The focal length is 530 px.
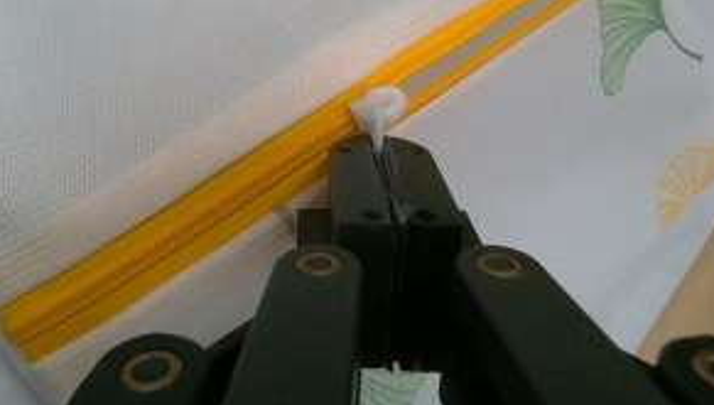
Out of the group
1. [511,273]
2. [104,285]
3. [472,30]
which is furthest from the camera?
[472,30]

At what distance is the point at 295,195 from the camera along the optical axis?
0.124 meters

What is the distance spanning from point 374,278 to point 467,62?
10.6 centimetres

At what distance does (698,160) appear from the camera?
0.220 m

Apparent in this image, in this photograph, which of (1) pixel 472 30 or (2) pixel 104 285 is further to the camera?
(1) pixel 472 30

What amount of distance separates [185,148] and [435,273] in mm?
68

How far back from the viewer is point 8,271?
10.3 centimetres

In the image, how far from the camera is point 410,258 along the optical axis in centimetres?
8.3

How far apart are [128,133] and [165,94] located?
1.3 cm

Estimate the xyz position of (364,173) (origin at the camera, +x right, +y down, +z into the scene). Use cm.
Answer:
(0.1, -0.5, 9.8)

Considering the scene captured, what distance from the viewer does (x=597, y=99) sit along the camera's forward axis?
0.195 metres

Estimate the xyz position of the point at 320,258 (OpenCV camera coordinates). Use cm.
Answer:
(-0.5, 0.8, 7.6)

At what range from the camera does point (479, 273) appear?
7.2 cm

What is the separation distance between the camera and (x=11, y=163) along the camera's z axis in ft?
0.340

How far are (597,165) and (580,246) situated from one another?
0.099 ft

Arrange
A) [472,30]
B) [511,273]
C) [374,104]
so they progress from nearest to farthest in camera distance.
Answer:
[511,273] → [374,104] → [472,30]

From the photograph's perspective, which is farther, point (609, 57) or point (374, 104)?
point (609, 57)

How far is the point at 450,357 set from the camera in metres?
0.079

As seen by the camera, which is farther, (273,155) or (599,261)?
(599,261)

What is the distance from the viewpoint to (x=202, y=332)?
0.351 feet

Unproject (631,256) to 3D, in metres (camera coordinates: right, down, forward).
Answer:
(0.099, 0.019, 0.199)

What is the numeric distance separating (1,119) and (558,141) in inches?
6.39

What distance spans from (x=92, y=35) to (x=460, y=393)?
104 millimetres
